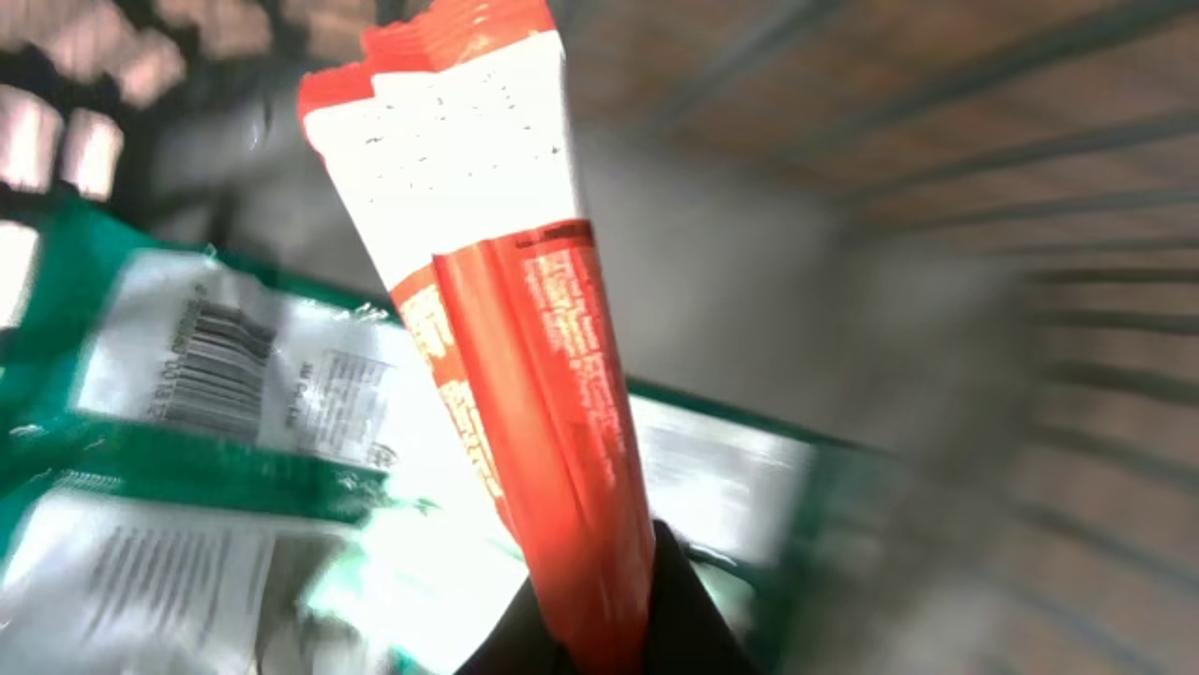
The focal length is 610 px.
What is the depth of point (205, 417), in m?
0.170
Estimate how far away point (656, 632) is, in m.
0.061
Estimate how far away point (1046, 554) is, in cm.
25.3
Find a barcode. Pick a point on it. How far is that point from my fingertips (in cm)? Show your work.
Where the fingertips would meet: pixel (597, 553), depth ≈ 9.5 cm
Barcode: pixel (214, 405), depth ≈ 17.2 cm
Forward = object depth - fingertip depth = 17.2 - 9.5 = 7.7 cm
Right of the fingertips ≈ -11.0 cm
Down from the fingertips ≈ -1.4 cm
Distance = √(forward² + right² + down²) = √(7.7² + (-11.0)² + (-1.4)²) = 13.5 cm
